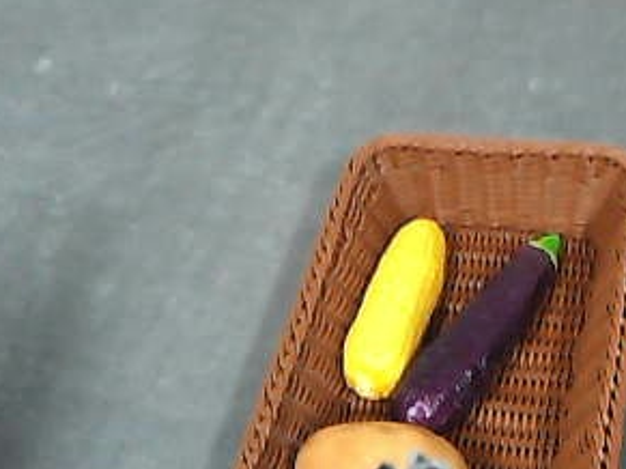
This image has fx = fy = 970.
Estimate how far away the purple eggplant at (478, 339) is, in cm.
54.8
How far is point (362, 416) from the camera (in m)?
0.557
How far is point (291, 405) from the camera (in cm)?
52.8
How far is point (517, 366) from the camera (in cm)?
57.3
